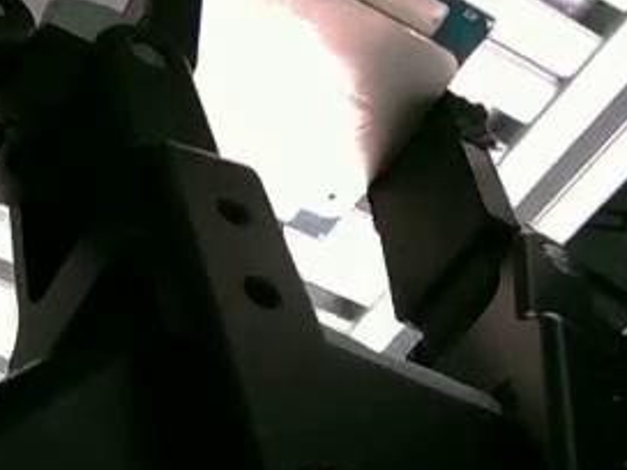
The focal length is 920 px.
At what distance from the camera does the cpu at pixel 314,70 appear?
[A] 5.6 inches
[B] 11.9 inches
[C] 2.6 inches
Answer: A
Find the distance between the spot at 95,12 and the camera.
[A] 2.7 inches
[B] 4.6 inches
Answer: B
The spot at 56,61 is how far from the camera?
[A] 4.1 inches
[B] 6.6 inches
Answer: A
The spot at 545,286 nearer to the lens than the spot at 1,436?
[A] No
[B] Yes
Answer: A
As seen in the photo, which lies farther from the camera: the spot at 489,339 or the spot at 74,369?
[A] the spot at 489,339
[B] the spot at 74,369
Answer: A
